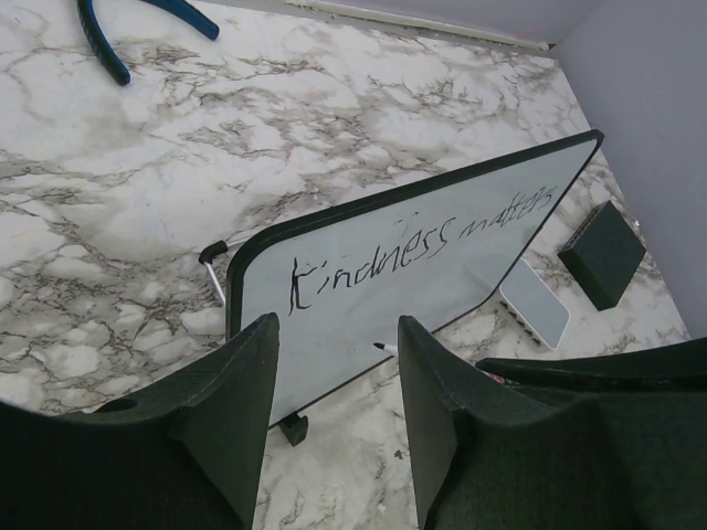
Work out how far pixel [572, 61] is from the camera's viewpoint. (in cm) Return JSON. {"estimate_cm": 80.9}
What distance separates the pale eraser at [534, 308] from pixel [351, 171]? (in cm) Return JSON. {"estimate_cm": 26.3}
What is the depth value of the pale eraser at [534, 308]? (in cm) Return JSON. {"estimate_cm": 50.3}
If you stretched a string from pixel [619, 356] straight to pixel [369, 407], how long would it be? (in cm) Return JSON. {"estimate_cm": 22.0}
